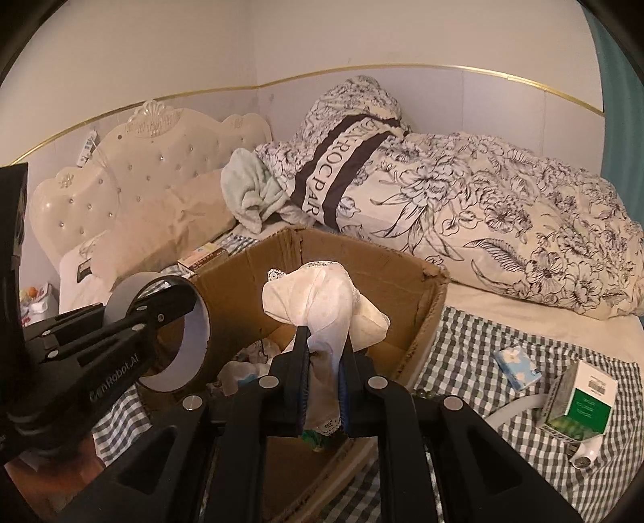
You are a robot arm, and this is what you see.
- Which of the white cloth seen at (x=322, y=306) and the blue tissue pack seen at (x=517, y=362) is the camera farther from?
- The blue tissue pack
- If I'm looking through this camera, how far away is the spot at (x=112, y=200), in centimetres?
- ~86.1 centimetres
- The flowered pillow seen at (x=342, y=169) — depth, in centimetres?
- ~49.7 centimetres
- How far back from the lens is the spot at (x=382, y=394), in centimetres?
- ~7.0 centimetres
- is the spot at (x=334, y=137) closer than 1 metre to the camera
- Yep
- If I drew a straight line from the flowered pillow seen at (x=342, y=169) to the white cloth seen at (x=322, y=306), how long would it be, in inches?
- ~17.8 inches
